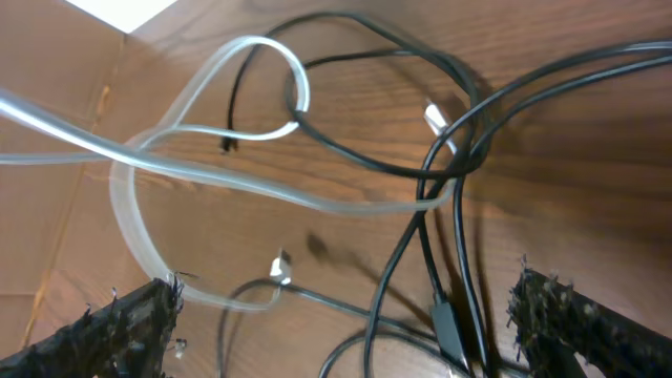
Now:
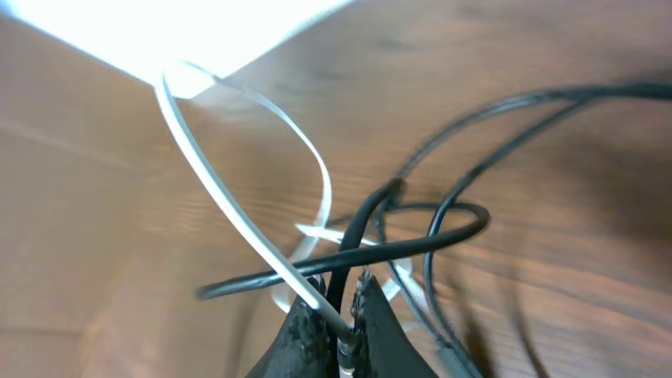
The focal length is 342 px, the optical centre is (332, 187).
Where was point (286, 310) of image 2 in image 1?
hidden
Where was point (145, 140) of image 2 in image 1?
[76, 81]
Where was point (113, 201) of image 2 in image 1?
[44, 152]
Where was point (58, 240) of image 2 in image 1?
out of view
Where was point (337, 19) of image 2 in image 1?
out of view
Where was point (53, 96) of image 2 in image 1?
out of view
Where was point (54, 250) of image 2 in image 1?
out of view
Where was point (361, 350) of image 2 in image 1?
on the gripper
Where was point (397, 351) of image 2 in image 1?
on the gripper
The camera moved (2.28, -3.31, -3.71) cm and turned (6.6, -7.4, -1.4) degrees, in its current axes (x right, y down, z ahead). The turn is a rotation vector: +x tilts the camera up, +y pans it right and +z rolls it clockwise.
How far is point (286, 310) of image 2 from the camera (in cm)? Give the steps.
Same point in image 1: hidden, so can't triangulate
Depth by eye ≈ 33.4 cm
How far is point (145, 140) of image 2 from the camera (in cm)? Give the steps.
Same point in image 1: (76, 81)
Lens distortion: small
With the camera's turn undone = (76, 81) rotated by (-6.6, 7.4, 1.4) degrees = (147, 124)
Parallax in y = 124 − 140 = -16 px
Pixels from centre = 124 − 187 = -63 px
Depth = (focal length × move down − pixels from centre × move ahead) / parallax = (342 × (-3.31) − (-63) × (-3.71)) / (-16) = (-1132.02 − 233.73) / (-16) = -1365.75 / (-16) = 85.4 cm
